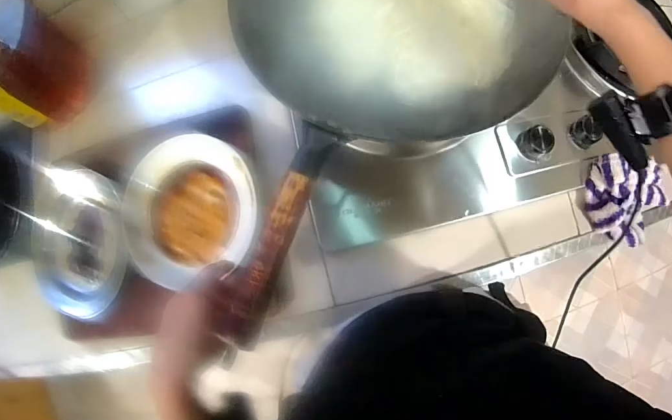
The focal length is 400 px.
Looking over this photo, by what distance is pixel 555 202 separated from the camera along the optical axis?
517 mm

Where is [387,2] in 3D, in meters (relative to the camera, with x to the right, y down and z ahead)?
(0.054, -0.252, 0.435)

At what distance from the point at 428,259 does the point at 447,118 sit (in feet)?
0.726

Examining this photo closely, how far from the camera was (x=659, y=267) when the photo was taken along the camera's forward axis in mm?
1228

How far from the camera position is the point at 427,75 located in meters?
0.421

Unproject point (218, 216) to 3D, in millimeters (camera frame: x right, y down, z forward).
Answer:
(-154, 9, 502)

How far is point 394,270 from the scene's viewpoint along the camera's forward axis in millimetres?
511

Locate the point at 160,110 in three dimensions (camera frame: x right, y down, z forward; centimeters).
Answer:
(-27.8, -14.9, 56.4)

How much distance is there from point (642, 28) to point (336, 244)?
16.86 inches

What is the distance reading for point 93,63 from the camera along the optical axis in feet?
1.869

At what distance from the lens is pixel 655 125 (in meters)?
0.222

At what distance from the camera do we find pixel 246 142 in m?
0.537

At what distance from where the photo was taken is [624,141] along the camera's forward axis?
0.259 m

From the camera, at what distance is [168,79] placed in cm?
57.9
